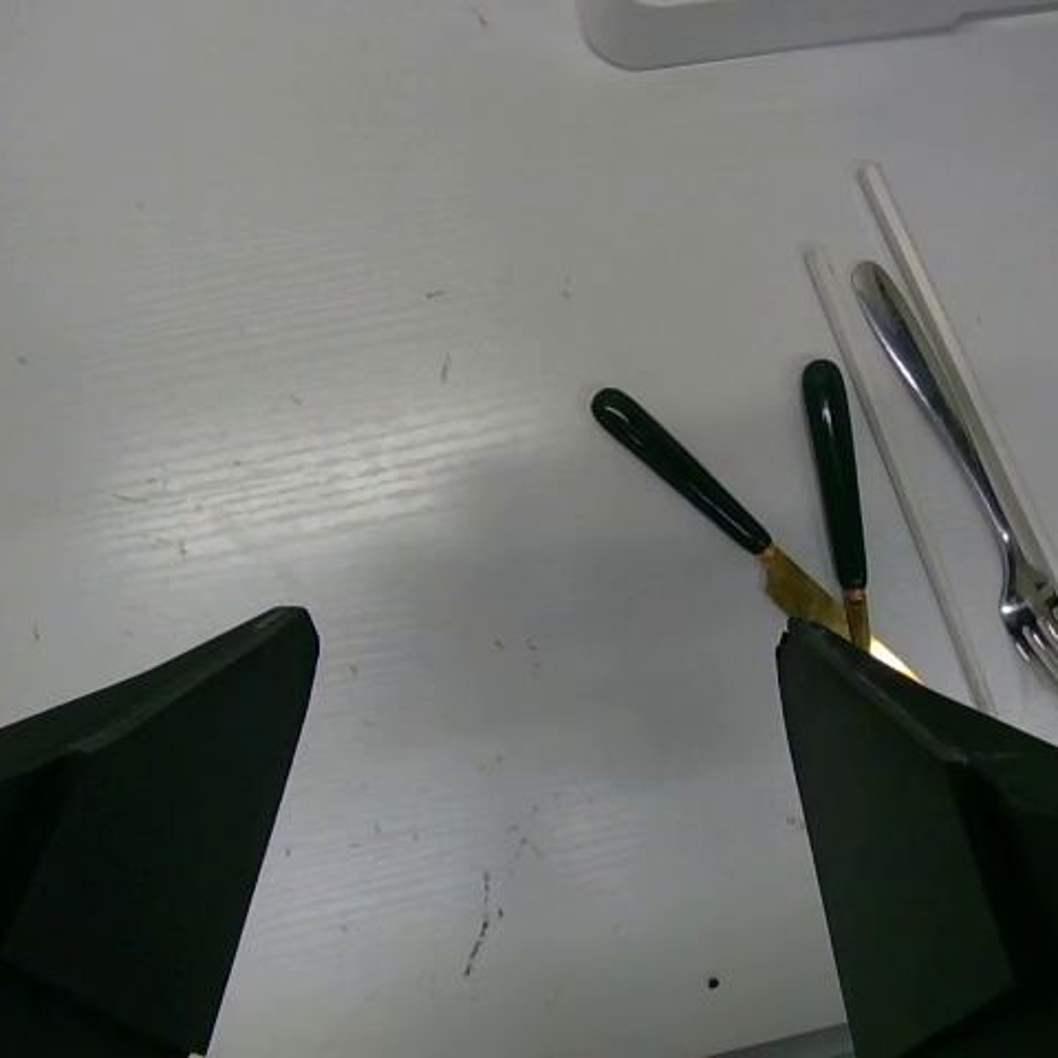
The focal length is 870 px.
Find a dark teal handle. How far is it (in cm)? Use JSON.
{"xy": [616, 408], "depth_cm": 30.2}
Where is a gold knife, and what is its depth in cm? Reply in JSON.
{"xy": [792, 589], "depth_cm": 31.7}
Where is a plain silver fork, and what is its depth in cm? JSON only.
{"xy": [1043, 633], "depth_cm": 33.0}
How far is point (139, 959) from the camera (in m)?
0.094
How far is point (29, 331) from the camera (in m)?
0.288
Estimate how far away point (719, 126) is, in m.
0.308
